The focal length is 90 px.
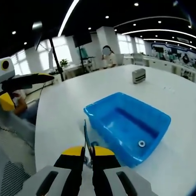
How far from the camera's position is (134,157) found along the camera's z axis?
0.085m

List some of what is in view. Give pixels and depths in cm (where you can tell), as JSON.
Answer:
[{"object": "container", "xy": [127, 123], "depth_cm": 20.5}, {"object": "tweezers", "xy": [85, 135]}]

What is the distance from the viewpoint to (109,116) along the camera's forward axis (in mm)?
237

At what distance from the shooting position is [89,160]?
132 mm

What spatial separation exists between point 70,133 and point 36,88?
14.641ft

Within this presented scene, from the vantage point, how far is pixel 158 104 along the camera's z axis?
9.97 inches

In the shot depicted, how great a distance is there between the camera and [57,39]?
3195 mm

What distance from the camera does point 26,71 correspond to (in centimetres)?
295.4

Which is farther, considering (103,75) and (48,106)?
(103,75)

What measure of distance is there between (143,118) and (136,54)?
2888 mm

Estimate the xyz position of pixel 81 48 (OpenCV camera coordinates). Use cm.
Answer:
(-32.7, -114.0, 169.5)

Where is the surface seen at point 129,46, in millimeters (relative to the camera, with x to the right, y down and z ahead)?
(2091, -3292, 4595)

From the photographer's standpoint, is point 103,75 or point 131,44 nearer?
point 103,75

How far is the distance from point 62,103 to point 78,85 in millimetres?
223

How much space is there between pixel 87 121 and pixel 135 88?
28.4 centimetres

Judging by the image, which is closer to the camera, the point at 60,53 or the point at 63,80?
the point at 63,80

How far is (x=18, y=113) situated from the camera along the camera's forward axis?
0.632 metres

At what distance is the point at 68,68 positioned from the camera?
1.990 meters
